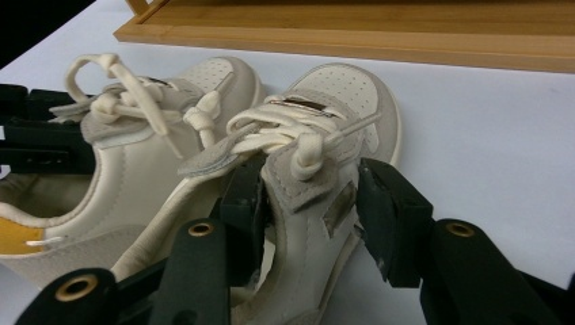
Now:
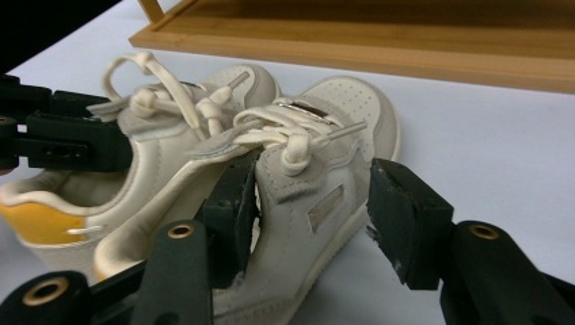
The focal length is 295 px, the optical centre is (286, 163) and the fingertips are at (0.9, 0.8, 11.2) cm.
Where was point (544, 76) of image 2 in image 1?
[547, 56]
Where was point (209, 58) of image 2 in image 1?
[195, 51]
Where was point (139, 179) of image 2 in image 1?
[101, 188]
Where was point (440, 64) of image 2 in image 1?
[437, 46]
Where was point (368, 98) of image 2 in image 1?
[363, 83]
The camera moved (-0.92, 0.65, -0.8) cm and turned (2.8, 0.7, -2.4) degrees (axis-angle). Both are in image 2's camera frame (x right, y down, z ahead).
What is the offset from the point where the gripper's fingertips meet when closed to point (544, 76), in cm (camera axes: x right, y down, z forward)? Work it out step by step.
In image 1: (547, 56)
Lens distortion: small
Without the rotation = (547, 56) rotated by (-2.8, -0.7, 2.4) degrees = (541, 84)
Shift in y = 84 - 76 = 8 px, too small to triangulate
Estimated depth: about 17.2 cm
Right of the camera: about 15.2 cm
Down from the camera: about -5.1 cm
Offset = (right, down, depth) - fingertips = (15.2, -5.1, 17.2) - (0.9, 0.8, 11.2) = (14.3, -5.9, 6.0) cm
Between the fingers? no
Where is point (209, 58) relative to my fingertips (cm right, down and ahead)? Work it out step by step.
In image 1: (195, 51)
Lens distortion: small
Without the rotation = (195, 51) rotated by (-2.8, -0.7, 2.4) degrees = (197, 63)
Shift in x = 197 - 209 = -12 px
Pixels from centre = 197 - 286 = -89 px
Depth = (focal length * move right - pixels from centre * move ahead) / shift = (295 * (-0.92) - (-89) * (-0.8)) / (-12) = (-271.4 - 71.2) / (-12) = -342.6 / (-12) = 28.6 cm
Right of the camera = (x - centre x) * depth / focal length = (209 - 286) * 28.6 / 295 = -7.5 cm
Down from the camera = (y - centre y) * depth / focal length = (58 - 163) * 28.6 / 295 = -10.2 cm
Offset = (right, down, depth) - fingertips = (-7.5, -10.2, 28.6) - (0.9, 0.8, 11.2) = (-8.4, -11.0, 17.4) cm
Between the fingers? no
